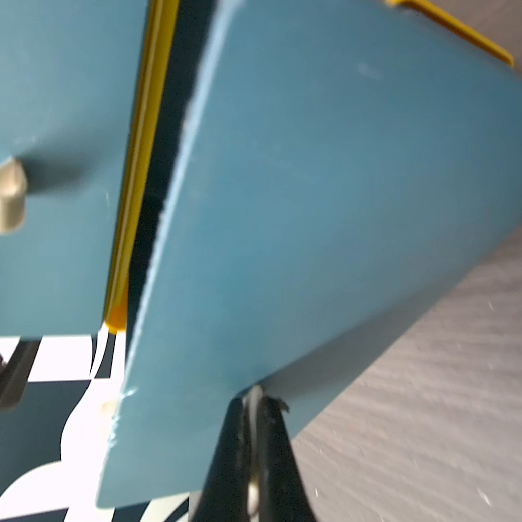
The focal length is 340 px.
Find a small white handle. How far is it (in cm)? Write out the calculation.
Pixel: (5, 181)
Opposite edges: (3, 234), (4, 161)
Apparent span = √((4 - 3)² + (234 - 161)²) = 73 px
Real span ≈ 2.2 cm
Distance = focal length × real span / apparent span = 340 × 2.2 / 73 = 10.2 cm
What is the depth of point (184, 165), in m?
0.05
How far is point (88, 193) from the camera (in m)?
0.13
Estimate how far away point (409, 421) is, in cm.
18.0
